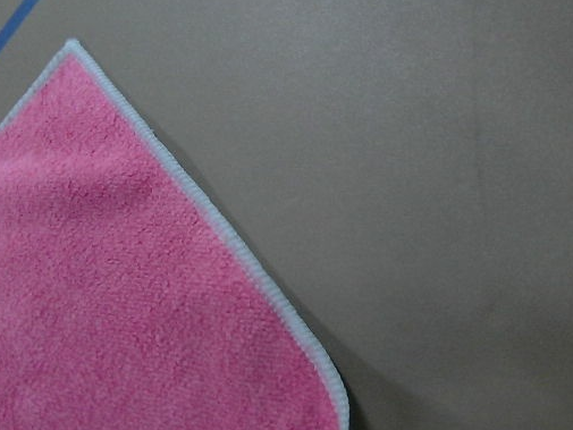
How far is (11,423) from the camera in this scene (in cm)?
22.4

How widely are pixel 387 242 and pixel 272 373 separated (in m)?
0.060

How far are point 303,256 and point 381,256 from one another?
2.8 cm

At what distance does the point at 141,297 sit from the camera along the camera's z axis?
20.9 cm

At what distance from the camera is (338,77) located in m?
0.195

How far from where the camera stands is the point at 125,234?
218mm

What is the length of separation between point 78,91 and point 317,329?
6.26 inches

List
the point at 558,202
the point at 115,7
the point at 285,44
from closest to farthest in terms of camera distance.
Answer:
the point at 558,202, the point at 285,44, the point at 115,7

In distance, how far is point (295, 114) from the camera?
0.200 m

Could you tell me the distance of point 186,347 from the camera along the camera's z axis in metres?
0.197

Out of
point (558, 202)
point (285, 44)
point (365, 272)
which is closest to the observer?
point (558, 202)

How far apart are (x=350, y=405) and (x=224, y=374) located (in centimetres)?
4.6

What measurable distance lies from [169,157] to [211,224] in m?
0.036

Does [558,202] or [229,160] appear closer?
[558,202]

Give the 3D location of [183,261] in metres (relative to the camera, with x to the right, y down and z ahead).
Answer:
(-0.040, 0.018, 0.205)

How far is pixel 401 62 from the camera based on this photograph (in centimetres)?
18.6

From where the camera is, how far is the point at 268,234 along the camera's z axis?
195 millimetres

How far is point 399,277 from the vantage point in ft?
0.569

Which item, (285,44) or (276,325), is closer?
(276,325)

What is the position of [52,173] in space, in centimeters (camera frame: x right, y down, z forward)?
(-10.5, -1.9, 23.7)

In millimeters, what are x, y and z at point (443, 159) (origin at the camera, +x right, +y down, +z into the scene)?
(53, -19, 174)

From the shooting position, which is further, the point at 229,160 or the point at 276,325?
the point at 229,160

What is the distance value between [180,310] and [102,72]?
0.121 m
